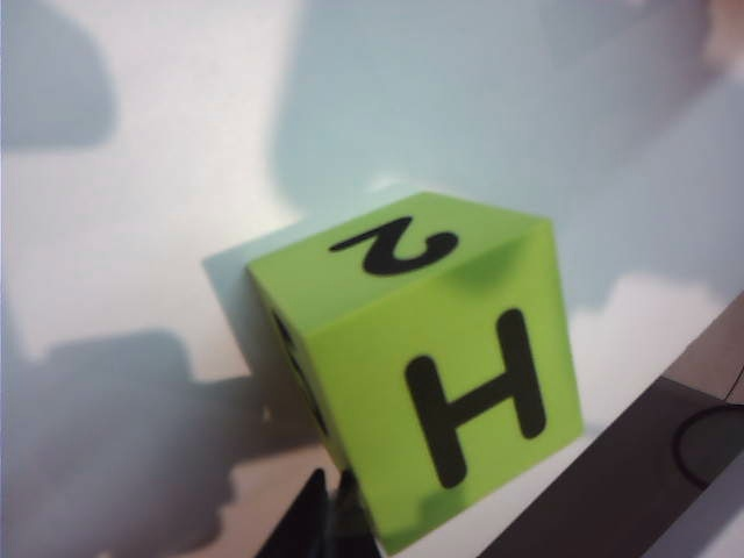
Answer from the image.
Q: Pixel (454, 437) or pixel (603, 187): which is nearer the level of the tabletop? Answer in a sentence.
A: The one that's lower is pixel (603, 187).
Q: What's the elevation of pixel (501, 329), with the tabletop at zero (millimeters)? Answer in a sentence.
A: Pixel (501, 329) is 52 mm above the tabletop.
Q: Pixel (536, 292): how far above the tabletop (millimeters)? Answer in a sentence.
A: Relative to the tabletop, the height of pixel (536, 292) is 52 mm.
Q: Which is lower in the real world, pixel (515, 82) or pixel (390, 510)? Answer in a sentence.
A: Of pixel (515, 82) and pixel (390, 510), pixel (515, 82) is lower.
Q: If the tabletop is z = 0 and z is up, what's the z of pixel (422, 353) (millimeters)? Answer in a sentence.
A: Relative to the tabletop, the height of pixel (422, 353) is 52 mm.
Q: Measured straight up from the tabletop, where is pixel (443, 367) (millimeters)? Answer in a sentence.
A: Measured up from the tabletop, pixel (443, 367) is at 52 mm.
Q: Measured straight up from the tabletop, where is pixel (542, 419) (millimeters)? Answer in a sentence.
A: Pixel (542, 419) is 53 mm above the tabletop.
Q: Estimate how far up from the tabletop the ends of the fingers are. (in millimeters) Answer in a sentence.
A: The tool tip's height over the tabletop is 48 mm.
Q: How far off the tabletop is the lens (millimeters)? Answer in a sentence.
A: The lens's height over the tabletop is 126 mm.
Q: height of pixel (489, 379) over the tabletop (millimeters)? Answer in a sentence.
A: Pixel (489, 379) is 53 mm above the tabletop.
